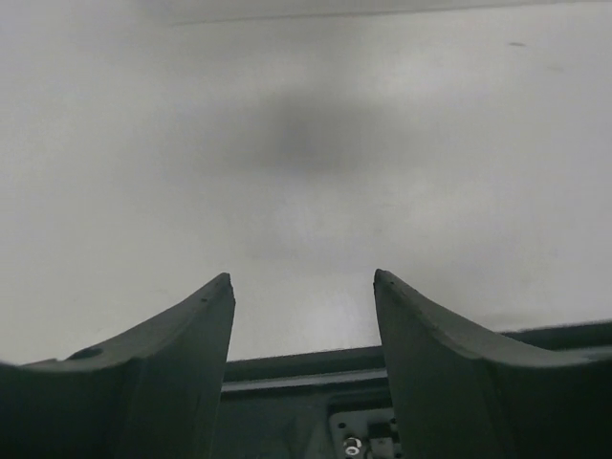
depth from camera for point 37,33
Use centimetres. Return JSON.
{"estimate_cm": 19.2}

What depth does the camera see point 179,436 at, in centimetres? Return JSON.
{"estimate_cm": 8.3}

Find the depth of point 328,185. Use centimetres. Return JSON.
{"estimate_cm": 21.8}

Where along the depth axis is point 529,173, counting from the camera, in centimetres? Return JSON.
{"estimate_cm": 20.8}

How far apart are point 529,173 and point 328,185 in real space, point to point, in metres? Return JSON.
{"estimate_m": 0.113}

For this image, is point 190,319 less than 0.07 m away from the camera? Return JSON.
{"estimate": false}

